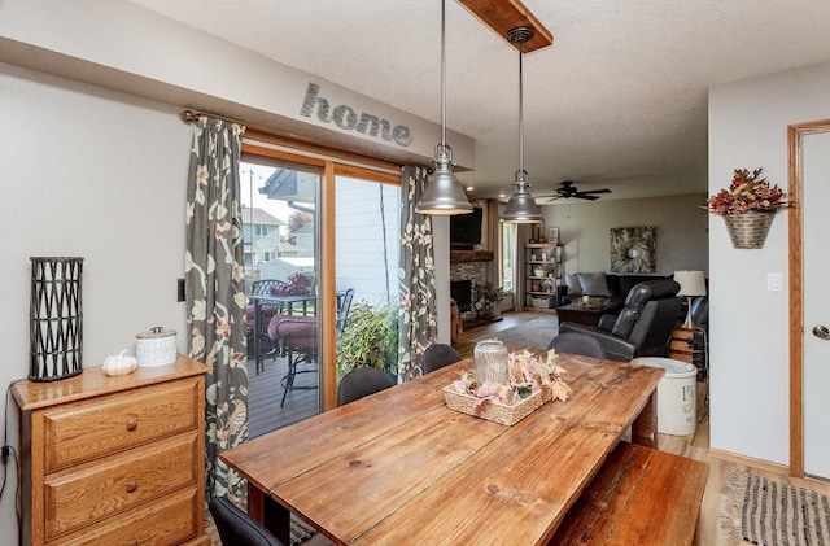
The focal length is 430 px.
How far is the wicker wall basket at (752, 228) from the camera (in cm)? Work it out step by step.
Edges: (722, 216), (775, 216)
Physical size ≈ 32.6 cm
Size in pixels = 775 - 722 = 53 px
Depth = focal length × physical size / size in pixels = 430 × 32.6 / 53 = 264.5 cm
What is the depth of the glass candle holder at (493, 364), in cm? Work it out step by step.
Edges: (491, 338), (491, 383)
Physical size ≈ 19.2 cm
Size in pixels = 383 - 338 = 45 px
Depth = focal length × physical size / size in pixels = 430 × 19.2 / 45 = 183.5 cm
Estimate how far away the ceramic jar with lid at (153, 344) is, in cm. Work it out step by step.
Edges: (134, 347), (177, 347)
Physical size ≈ 20.8 cm
Size in pixels = 177 - 134 = 43 px
Depth = focal length × physical size / size in pixels = 430 × 20.8 / 43 = 208.0 cm
